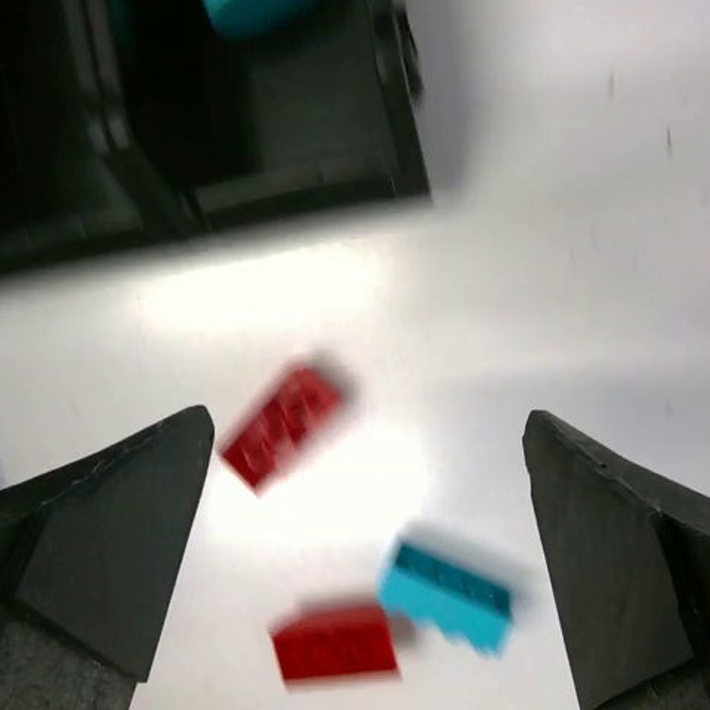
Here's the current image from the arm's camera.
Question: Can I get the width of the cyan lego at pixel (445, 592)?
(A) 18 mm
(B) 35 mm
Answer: (B)

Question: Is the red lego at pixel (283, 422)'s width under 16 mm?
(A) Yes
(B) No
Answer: (B)

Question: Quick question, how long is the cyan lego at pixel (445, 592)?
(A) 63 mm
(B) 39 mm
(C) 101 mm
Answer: (A)

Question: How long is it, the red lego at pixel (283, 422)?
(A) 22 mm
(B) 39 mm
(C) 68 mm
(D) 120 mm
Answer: (C)

